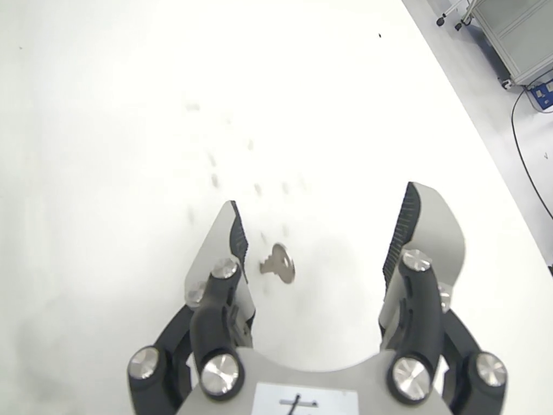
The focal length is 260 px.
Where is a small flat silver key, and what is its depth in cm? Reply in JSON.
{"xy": [278, 262], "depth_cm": 15.0}
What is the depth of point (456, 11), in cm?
260.4
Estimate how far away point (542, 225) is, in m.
1.912
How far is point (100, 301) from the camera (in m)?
0.111
